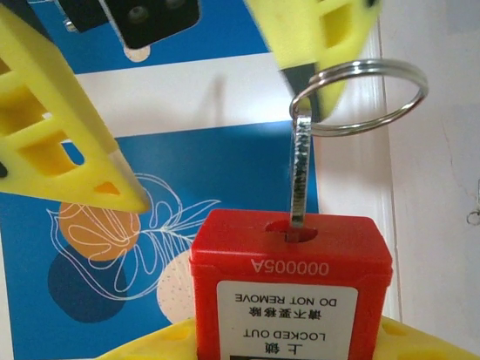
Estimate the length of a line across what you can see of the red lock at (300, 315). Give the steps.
Physical size ≈ 3.7 cm
Endpoints: (196, 310), (379, 320)
Apparent size = sqrt((379 - 196)^2 + (320 - 310)^2) = 183 px
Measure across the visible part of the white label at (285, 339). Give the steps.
Physical size ≈ 2.7 cm
Endpoints: (220, 336), (349, 342)
Apparent size = sqrt((349 - 220)^2 + (342 - 336)^2) = 129 px
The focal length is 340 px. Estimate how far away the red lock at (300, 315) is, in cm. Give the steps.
Distance from the camera = focal length * physical size / apparent size = 340 * 3.7 / 183 = 6.9 cm
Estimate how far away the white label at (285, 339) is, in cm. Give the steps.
Distance from the camera = focal length * physical size / apparent size = 340 * 2.7 / 129 = 7.1 cm
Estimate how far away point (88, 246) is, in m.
0.654
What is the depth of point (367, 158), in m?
0.608
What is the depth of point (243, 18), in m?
0.620
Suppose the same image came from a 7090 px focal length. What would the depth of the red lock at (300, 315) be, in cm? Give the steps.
Distance from the camera = focal length * physical size / apparent size = 7090 * 3.7 / 183 = 143.3 cm
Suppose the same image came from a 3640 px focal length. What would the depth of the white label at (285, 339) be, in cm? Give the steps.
Distance from the camera = focal length * physical size / apparent size = 3640 * 2.7 / 129 = 76.2 cm
